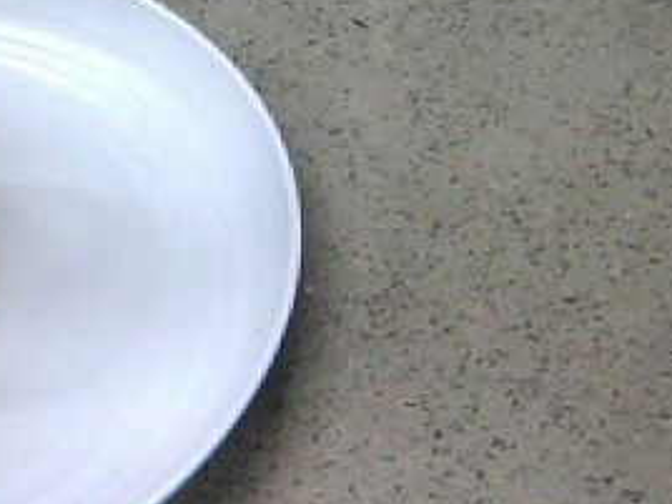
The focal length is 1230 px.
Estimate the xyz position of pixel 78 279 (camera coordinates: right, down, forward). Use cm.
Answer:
(-6.9, 0.7, 32.9)

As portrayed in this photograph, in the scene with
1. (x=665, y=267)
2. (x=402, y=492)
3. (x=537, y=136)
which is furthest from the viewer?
(x=537, y=136)

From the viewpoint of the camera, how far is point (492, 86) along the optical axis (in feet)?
1.30

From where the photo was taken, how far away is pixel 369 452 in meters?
0.31

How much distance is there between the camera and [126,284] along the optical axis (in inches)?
12.93

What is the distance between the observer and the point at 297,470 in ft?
0.99

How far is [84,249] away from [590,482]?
0.15 metres

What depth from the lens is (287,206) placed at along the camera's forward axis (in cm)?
31.3

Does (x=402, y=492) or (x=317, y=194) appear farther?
(x=317, y=194)

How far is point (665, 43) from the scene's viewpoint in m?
0.42

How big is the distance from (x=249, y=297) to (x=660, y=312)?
4.56 inches

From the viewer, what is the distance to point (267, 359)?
0.28m

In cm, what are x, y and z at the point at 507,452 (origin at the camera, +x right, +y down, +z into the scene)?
(4.3, 5.0, 31.0)

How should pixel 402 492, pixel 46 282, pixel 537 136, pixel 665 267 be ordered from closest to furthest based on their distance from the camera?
pixel 402 492 < pixel 46 282 < pixel 665 267 < pixel 537 136

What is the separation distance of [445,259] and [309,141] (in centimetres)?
5.9

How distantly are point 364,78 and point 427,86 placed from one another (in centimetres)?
2.0

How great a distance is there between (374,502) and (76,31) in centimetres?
16.8

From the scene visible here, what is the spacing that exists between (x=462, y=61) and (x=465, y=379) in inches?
4.92

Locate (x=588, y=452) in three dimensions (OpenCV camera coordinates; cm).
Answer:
(6.3, 5.0, 31.2)

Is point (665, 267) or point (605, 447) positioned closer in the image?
point (605, 447)

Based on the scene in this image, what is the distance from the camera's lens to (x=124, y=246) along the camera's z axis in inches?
13.24

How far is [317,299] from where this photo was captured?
0.34 metres

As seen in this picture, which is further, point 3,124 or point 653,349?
point 3,124
